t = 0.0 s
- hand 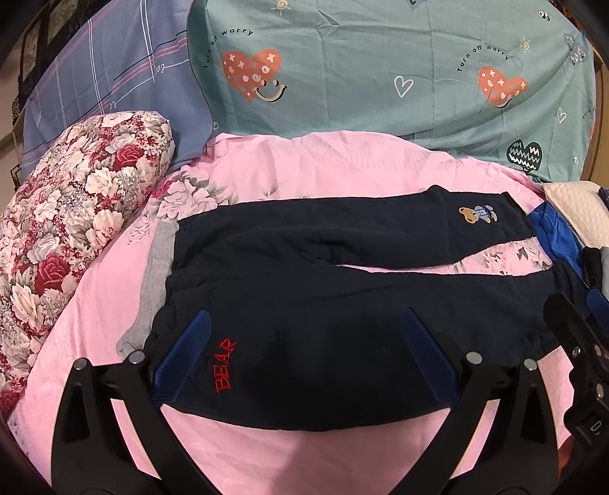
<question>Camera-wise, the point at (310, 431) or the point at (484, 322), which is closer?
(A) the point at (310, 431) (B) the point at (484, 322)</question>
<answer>(A)</answer>
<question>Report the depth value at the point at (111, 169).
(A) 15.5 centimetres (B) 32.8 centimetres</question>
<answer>(B)</answer>
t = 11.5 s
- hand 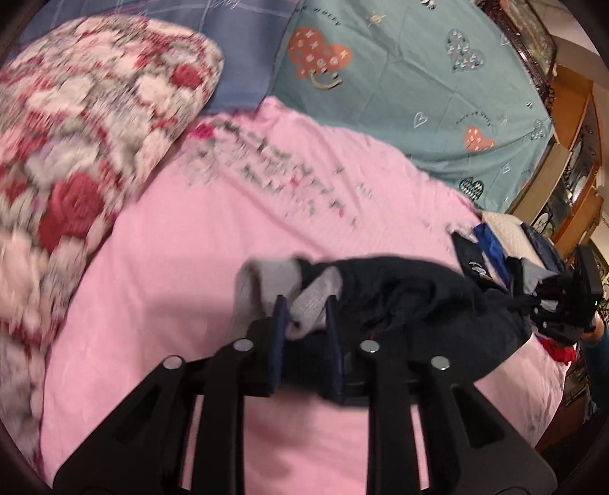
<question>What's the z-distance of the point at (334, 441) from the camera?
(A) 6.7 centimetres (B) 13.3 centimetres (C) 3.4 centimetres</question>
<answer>(B)</answer>
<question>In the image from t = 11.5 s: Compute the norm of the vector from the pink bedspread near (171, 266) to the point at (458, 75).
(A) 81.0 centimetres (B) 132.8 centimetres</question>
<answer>(A)</answer>
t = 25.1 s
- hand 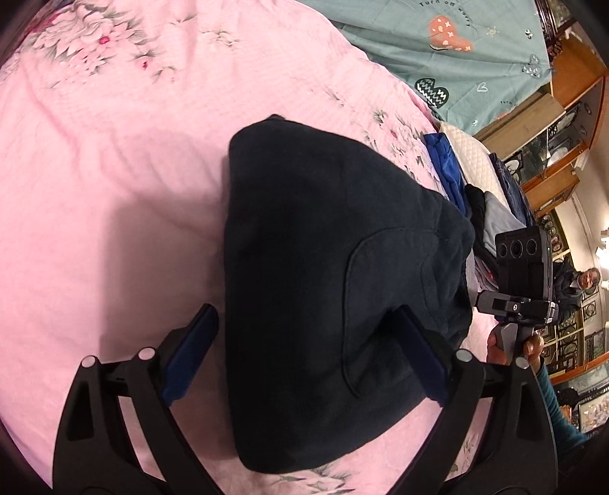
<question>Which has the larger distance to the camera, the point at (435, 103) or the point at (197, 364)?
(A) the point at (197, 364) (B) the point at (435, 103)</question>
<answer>(B)</answer>
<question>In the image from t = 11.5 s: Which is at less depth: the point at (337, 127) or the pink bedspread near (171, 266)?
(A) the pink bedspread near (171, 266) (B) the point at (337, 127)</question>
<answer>(A)</answer>
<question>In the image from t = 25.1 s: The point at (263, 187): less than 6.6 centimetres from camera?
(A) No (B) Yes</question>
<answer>(A)</answer>
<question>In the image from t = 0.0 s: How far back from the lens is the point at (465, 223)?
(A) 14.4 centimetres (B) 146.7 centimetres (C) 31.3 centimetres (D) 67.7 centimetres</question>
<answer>(C)</answer>
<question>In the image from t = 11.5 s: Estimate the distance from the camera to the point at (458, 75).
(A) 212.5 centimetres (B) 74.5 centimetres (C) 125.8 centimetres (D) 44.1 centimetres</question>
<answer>(D)</answer>
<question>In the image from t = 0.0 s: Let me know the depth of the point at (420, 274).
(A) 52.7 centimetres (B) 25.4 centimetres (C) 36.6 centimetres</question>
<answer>(B)</answer>
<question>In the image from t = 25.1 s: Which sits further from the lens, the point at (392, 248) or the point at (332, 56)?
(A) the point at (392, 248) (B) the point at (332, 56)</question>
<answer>(B)</answer>
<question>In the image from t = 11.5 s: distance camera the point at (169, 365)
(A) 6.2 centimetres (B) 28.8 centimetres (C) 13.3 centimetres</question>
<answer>(A)</answer>
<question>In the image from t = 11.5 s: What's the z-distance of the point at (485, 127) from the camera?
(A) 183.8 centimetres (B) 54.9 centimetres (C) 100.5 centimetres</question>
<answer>(B)</answer>
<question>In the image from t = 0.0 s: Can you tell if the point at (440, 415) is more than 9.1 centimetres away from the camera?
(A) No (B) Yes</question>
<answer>(B)</answer>
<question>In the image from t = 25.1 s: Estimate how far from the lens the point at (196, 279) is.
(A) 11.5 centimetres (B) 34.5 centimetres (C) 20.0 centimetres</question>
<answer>(A)</answer>
